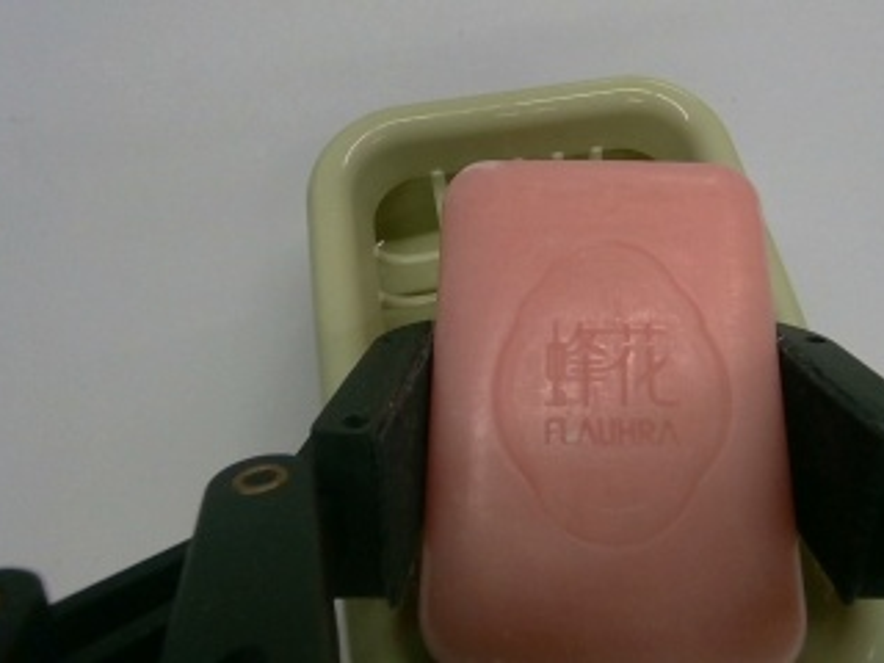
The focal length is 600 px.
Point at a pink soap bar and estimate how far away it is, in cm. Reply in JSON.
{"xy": [611, 540], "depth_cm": 7.6}
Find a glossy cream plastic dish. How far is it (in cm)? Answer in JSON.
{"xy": [396, 156], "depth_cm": 12.0}
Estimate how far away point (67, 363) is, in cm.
13.1
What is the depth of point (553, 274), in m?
0.085
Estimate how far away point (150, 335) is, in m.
0.134
